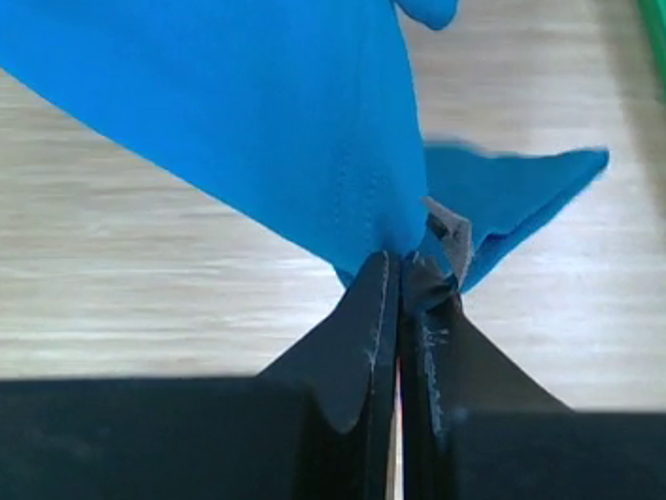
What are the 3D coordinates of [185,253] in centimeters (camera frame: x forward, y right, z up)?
(41.0, -7.8, -0.1)

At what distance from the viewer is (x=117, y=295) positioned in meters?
0.416

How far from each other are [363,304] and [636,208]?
1.046 feet

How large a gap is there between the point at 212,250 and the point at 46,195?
0.304ft

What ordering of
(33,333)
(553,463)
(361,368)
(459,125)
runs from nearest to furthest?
1. (553,463)
2. (361,368)
3. (459,125)
4. (33,333)

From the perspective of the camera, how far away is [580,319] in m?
0.400

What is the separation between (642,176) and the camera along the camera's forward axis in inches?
15.09

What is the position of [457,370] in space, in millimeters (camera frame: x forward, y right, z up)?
(87, 15, -14)

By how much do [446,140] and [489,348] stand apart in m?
0.303

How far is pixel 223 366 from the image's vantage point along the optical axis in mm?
419

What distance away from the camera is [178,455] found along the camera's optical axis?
0.110 feet

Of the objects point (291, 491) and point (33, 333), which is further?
point (33, 333)

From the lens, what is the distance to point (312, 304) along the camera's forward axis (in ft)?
1.343

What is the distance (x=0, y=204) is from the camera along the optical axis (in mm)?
413

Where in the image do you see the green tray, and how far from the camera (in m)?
(657, 14), 0.316 m

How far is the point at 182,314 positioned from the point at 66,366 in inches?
2.74

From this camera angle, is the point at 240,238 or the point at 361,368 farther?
the point at 240,238

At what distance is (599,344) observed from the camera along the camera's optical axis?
40.1 centimetres
